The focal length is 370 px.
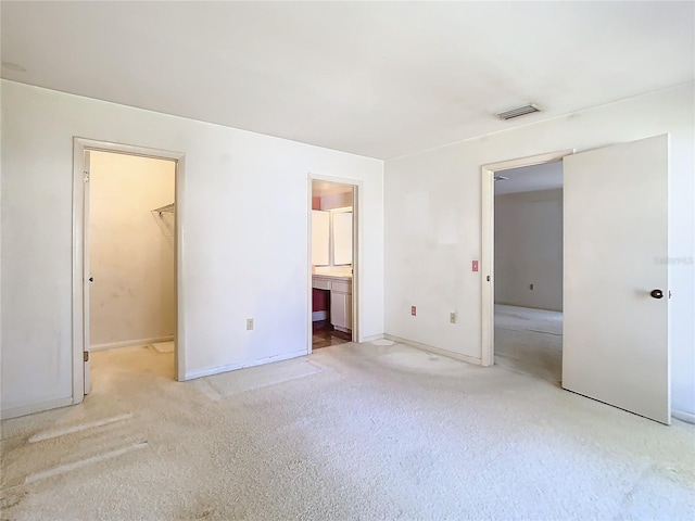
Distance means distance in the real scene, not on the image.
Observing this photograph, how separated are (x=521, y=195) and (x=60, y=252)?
811cm

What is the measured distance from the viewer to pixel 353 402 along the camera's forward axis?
2928 millimetres

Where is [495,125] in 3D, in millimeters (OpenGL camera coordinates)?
(1424, 1298, -3529)

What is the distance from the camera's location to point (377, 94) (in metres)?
2.83

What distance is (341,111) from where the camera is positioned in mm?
3184

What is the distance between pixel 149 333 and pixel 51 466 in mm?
2824

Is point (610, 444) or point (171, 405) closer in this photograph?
point (610, 444)

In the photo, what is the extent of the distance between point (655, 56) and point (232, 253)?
358cm

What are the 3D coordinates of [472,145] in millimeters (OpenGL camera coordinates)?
(1348, 1231, -3949)

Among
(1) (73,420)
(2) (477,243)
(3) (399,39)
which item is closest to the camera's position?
(3) (399,39)

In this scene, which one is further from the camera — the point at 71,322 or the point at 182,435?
the point at 71,322

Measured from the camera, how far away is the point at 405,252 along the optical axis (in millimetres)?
4738

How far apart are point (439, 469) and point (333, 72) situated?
253 cm

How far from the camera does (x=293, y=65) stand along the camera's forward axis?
2.39m

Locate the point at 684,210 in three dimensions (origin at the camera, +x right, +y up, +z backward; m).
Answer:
(2.42, 0.36, -2.64)

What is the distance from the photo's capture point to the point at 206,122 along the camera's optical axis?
347 centimetres

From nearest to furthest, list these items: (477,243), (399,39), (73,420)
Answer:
1. (399,39)
2. (73,420)
3. (477,243)

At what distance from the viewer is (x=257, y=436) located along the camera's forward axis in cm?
239

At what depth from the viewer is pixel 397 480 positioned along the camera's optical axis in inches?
76.0

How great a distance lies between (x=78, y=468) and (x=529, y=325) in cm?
590

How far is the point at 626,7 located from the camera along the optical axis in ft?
5.95

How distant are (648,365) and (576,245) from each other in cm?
102

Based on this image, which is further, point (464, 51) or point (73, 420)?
point (73, 420)
